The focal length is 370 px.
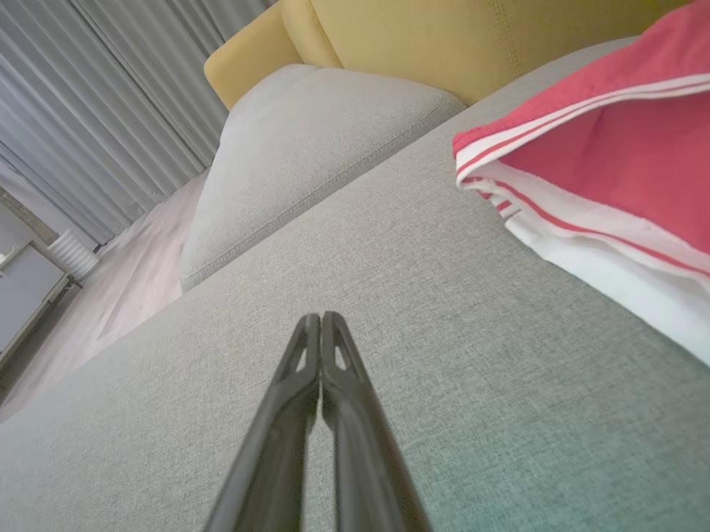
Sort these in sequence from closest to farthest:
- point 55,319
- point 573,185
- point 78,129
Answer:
point 573,185 → point 55,319 → point 78,129

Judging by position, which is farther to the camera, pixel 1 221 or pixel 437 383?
pixel 1 221

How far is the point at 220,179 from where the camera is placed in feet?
2.764

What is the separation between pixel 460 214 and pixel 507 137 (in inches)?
2.75

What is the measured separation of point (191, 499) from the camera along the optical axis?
17.9 cm

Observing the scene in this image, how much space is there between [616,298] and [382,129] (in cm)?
46.9

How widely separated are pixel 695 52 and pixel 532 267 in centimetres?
10.0

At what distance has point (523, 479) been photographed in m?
0.127

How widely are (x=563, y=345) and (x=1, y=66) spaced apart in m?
4.163

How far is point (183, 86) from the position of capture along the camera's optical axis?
309.1 centimetres

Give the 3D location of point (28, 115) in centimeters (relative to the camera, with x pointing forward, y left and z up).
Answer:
(284.8, 274.9, 128.8)

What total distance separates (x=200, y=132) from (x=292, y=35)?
4.904ft

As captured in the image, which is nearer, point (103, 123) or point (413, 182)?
point (413, 182)

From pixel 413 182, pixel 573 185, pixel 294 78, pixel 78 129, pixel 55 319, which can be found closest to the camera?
pixel 573 185

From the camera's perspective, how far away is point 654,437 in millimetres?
121

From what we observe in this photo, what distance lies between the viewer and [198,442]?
20.6 cm

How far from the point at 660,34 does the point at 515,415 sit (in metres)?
0.169

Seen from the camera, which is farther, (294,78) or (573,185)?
(294,78)

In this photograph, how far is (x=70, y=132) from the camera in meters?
3.000

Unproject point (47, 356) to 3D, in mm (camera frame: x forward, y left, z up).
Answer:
(1796, 1693, -494)

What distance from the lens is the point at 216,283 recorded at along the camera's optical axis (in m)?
0.379

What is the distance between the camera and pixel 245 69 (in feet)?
7.869

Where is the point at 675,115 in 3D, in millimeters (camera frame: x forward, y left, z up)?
(164, -133, 62)
